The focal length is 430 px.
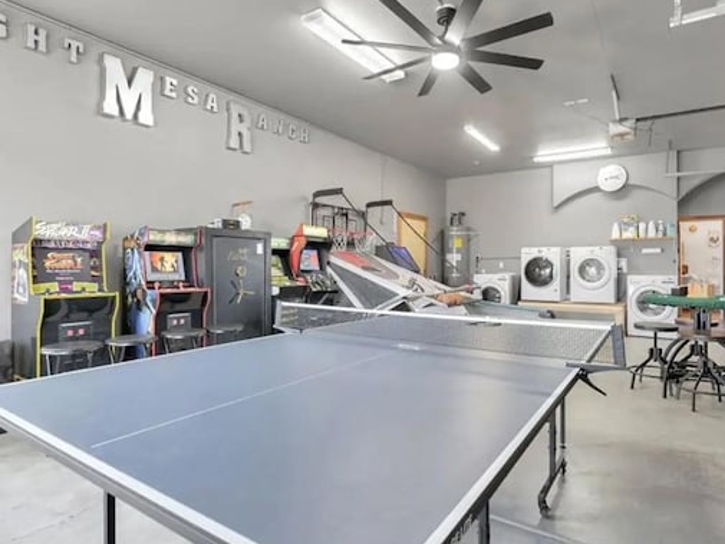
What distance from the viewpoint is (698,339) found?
393 cm

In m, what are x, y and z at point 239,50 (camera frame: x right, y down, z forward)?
(-1.27, -2.31, 4.57)

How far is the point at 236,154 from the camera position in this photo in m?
5.72

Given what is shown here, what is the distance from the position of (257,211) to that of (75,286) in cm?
257

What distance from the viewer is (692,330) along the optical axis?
4.25 m

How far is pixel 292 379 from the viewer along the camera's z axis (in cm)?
173

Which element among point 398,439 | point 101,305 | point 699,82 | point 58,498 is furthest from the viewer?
point 699,82

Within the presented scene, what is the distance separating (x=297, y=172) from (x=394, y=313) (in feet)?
13.6

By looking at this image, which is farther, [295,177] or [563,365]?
[295,177]

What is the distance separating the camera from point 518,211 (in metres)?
9.77

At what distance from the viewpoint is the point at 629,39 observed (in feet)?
13.3

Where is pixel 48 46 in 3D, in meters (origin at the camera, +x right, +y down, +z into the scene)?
(-2.83, -2.04, 4.09)

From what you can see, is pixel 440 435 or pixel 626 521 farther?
pixel 626 521

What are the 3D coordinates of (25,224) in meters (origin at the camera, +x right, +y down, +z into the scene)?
(-2.81, -0.40, 3.81)

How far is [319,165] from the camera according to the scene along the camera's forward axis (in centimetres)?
701

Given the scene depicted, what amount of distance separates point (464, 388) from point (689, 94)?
6008mm

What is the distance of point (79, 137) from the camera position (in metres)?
4.32

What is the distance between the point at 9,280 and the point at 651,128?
8493 mm

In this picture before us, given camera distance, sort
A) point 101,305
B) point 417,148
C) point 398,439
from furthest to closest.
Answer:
point 417,148, point 101,305, point 398,439

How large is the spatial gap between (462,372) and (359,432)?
2.42 feet

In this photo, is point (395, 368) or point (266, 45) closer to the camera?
point (395, 368)

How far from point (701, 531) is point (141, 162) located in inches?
215

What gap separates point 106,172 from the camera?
4513 mm
